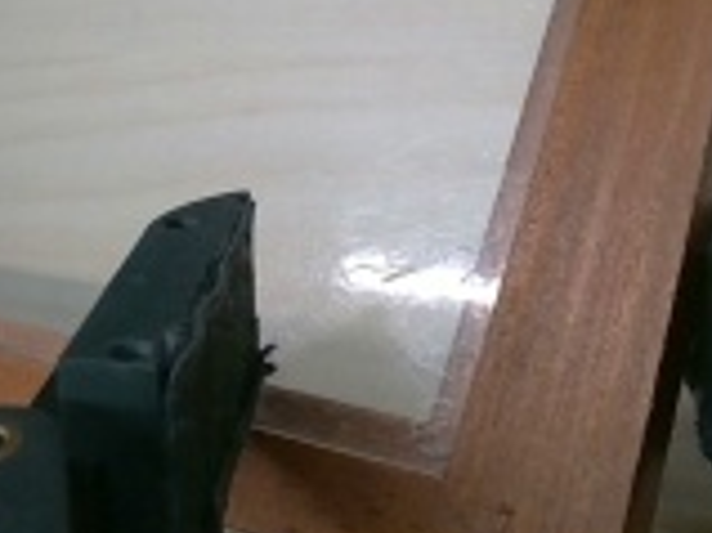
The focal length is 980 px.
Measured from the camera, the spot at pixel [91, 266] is 19 centimetres away.
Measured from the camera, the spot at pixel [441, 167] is 16 centimetres away.
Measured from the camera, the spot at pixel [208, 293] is 8 centimetres away.
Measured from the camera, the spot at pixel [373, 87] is 18 centimetres away.
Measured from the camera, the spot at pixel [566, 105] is 9 centimetres away.
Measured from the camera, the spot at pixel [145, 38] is 21 centimetres away.
